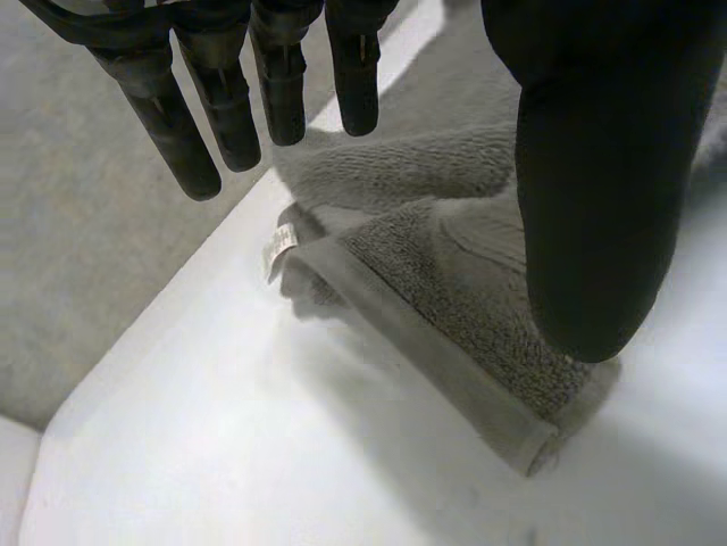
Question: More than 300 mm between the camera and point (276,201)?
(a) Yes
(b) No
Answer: (a)

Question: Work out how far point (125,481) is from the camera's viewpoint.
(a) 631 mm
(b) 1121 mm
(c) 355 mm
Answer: (c)

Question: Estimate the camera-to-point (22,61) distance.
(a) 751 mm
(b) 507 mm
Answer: (b)

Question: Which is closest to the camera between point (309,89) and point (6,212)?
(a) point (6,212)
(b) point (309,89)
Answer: (a)

